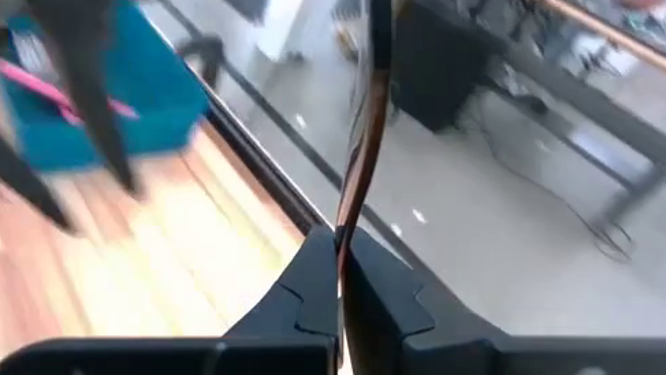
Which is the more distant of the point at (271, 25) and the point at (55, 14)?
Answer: It would be the point at (271, 25).
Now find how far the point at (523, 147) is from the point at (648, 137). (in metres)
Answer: About 0.64 meters.
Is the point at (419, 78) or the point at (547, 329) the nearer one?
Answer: Pretty sure it's the point at (547, 329).
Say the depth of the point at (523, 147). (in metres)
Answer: Maybe 2.76 meters.
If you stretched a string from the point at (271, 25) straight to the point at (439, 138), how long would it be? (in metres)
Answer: Estimated: 1.13 meters.
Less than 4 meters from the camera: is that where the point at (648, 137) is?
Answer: Yes
